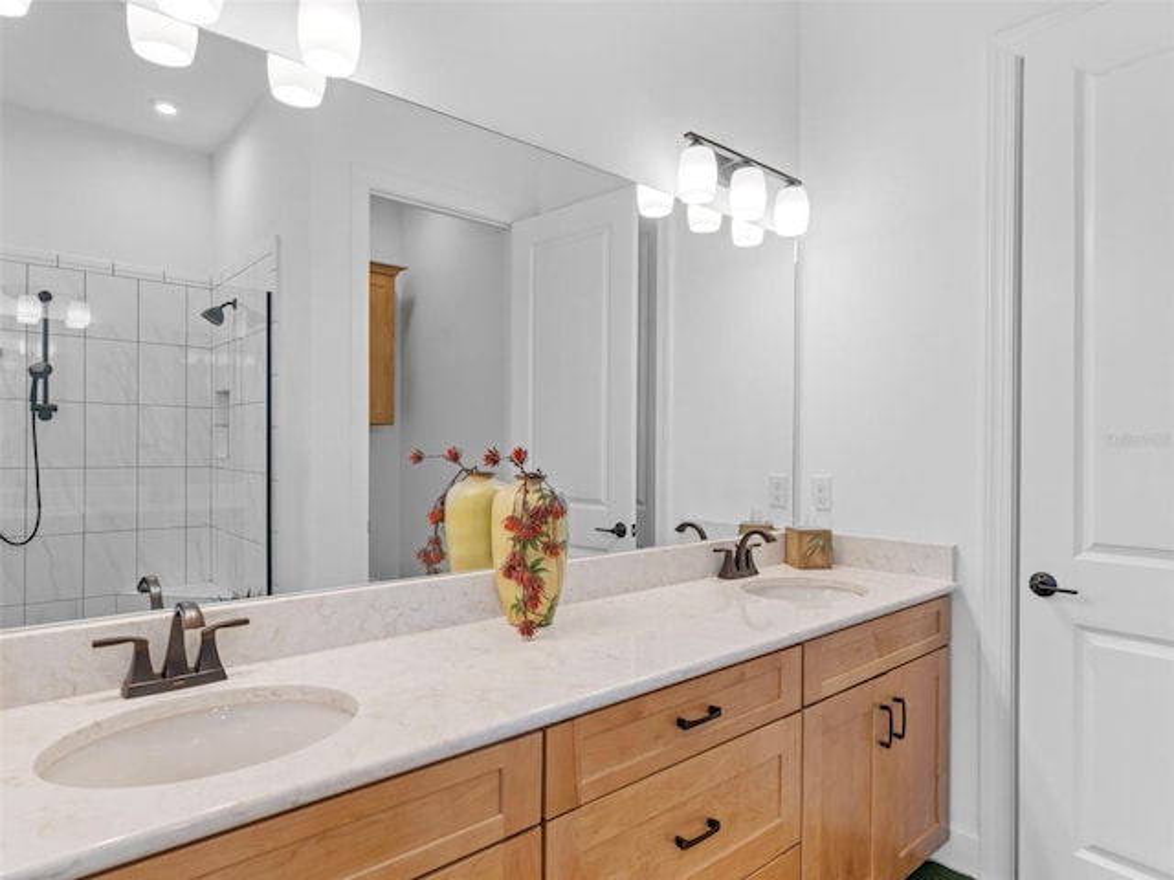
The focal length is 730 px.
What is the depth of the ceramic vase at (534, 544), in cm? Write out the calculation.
Opposite edges: (528, 474), (528, 635)
Physical span ~ 32.2 cm
Apparent span = 635 - 474 = 161 px
Depth = focal length * physical span / apparent span = 730 * 32.2 / 161 = 146.0 cm
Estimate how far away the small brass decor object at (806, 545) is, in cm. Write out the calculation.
Opposite edges: (784, 548), (833, 548)
Physical span ~ 15.2 cm
Apparent span = 833 - 784 = 49 px
Depth = focal length * physical span / apparent span = 730 * 15.2 / 49 = 226.4 cm
